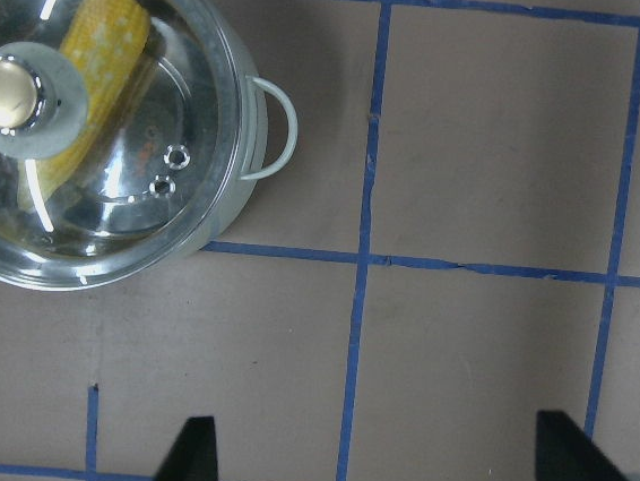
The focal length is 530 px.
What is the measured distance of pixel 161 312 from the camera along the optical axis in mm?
502

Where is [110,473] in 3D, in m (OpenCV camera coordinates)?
(-0.205, 0.228, 0.521)

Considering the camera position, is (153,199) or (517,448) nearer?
(153,199)

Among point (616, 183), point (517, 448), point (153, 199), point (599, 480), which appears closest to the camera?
point (599, 480)

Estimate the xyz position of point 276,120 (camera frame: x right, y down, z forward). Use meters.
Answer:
(-0.040, -0.110, 0.481)

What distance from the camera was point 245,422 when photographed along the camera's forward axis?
514mm

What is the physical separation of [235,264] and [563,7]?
37.9 cm

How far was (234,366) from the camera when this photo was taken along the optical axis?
507 mm

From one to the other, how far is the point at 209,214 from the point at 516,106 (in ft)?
0.98

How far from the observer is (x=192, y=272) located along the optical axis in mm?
497

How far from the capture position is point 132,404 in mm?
513

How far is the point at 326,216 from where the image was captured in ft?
1.60

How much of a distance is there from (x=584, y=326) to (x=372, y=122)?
0.28 metres

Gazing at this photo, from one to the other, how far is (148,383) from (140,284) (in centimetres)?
9.6

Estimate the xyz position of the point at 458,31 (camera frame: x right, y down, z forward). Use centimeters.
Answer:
(12.4, -18.8, 46.7)

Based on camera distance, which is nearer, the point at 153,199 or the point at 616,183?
the point at 153,199

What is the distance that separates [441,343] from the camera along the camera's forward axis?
50.1 cm

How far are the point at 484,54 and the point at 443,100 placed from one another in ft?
0.18

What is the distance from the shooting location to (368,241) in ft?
1.61

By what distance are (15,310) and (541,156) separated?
513mm

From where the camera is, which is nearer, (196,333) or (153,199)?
(153,199)

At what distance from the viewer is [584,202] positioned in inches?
19.00

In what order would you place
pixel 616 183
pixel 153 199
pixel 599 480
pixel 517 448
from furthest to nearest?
pixel 517 448
pixel 616 183
pixel 153 199
pixel 599 480
